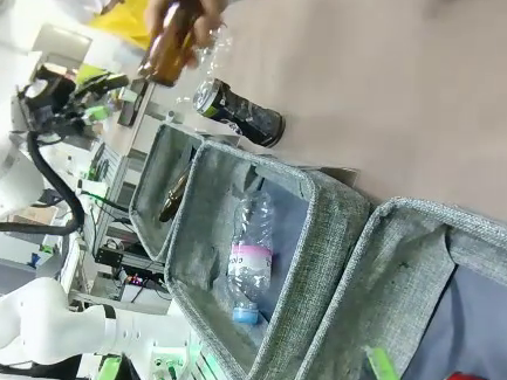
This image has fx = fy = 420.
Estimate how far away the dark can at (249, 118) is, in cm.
61.7
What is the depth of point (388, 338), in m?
0.35
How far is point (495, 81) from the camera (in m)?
0.31
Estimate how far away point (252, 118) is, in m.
0.59
